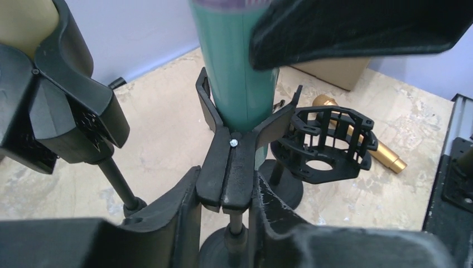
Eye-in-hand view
1. Looking from the camera, where would a wedge on the gold microphone at <387, 157> stop it from drifting sideways into the green microphone at <237, 67>, left or right? Answer in JSON.
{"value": "left"}
2. With image rows numbered from the top starting at zero, is the row number of the gold microphone at <387, 157> smaller than that of the green microphone at <237, 67>? Answer in JSON.
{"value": "no"}
3. A curtain drawn sideways across the camera's view hides the gold microphone at <387, 157> sooner than the black clip at <226, 162>. Was it drawn from the right or left? Answer in JSON.
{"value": "right"}
4. If the two were slid sideways, each keeping its distance from the camera, until they overlapped in the picture, which of the gold microphone at <387, 157> or the green microphone at <237, 67> would be partly hidden? Answer in JSON.
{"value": "the gold microphone"}
5. Which of the black clip at <226, 162> or the green microphone at <237, 67> has the larger y coordinate if y increases downward in the image? Answer in JSON.
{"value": "the black clip"}
